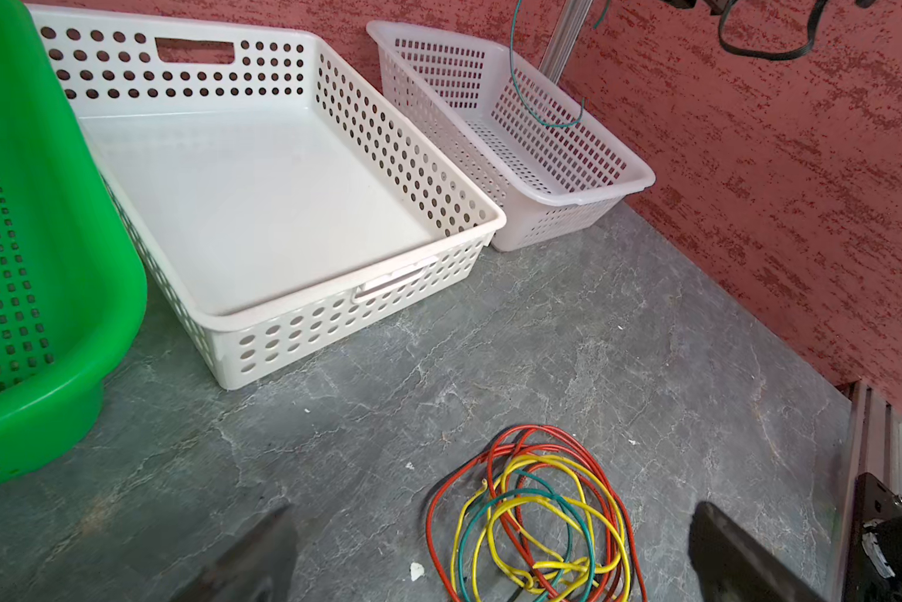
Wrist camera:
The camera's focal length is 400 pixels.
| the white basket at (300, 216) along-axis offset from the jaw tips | 12.3 inches |
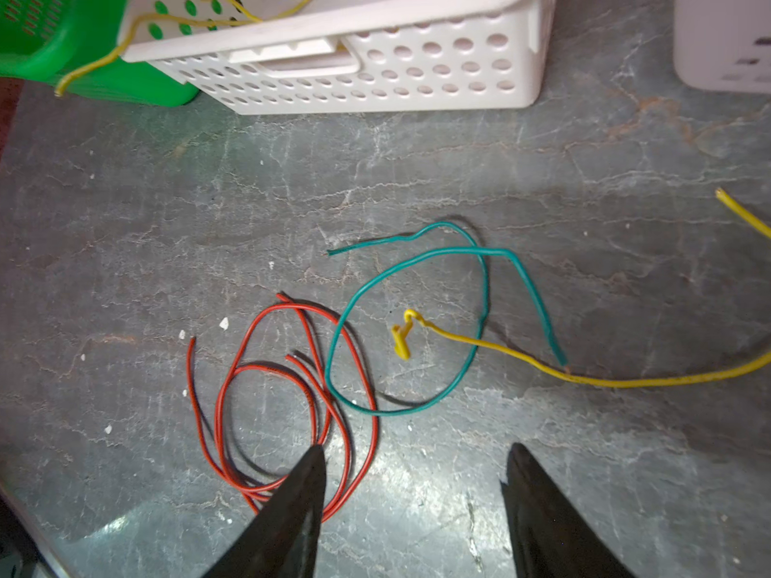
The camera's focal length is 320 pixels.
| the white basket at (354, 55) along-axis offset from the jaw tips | 5.0 inches |
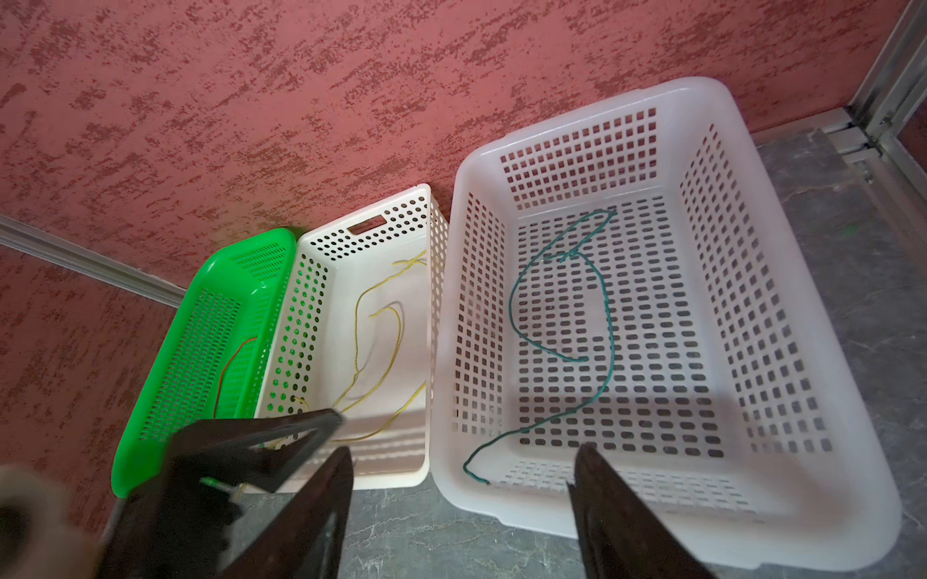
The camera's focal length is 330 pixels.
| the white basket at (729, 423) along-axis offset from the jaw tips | 5.1 inches |
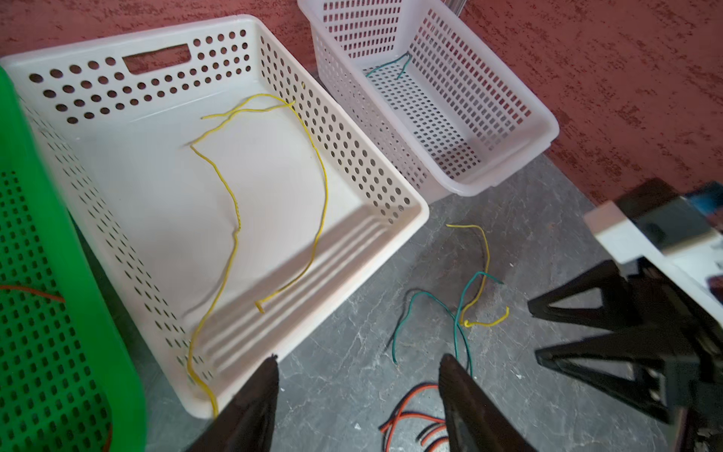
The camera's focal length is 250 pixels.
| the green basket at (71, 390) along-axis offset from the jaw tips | 2.4 inches |
